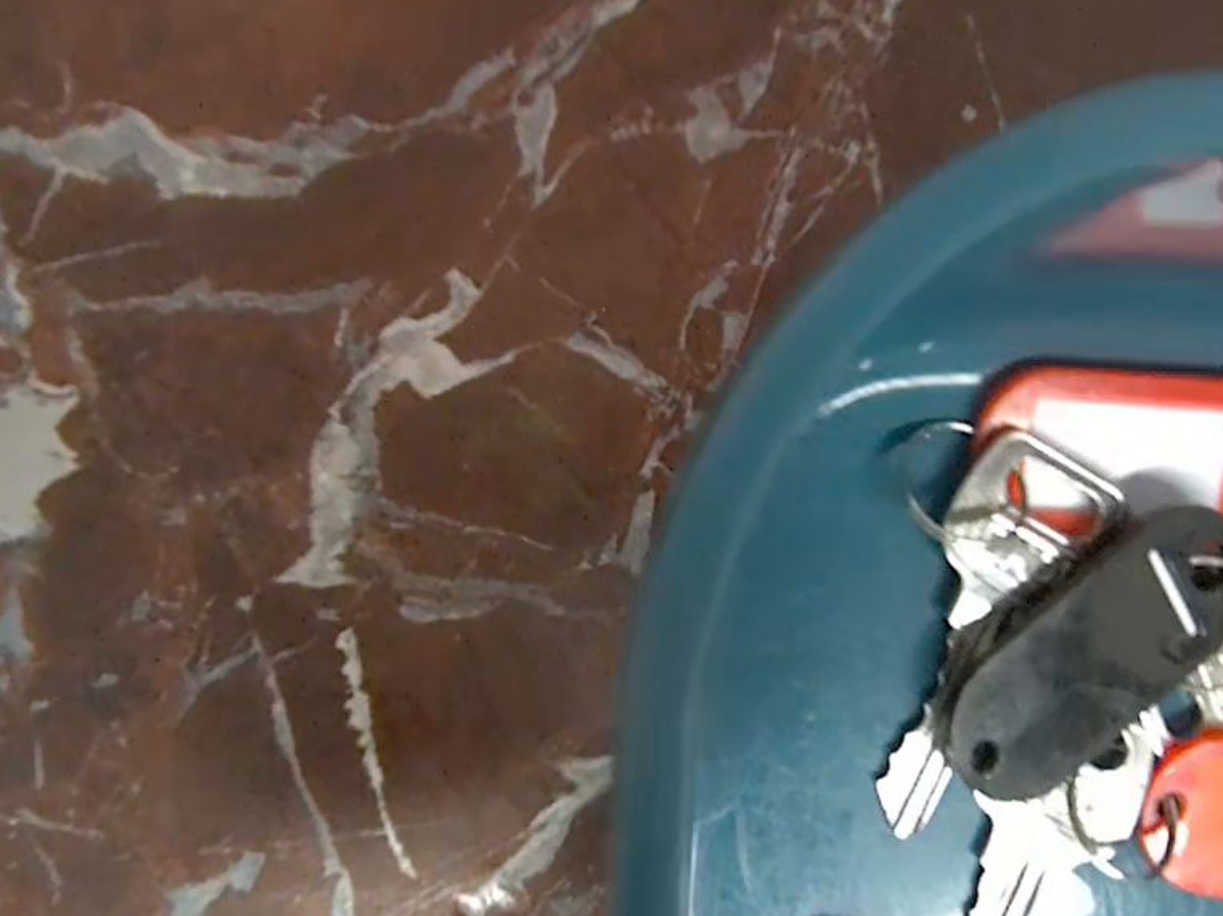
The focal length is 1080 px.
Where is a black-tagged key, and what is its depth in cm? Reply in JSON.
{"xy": [1096, 640], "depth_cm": 14.7}
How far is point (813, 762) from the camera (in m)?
0.148
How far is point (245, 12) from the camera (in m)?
0.132
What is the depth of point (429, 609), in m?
0.140
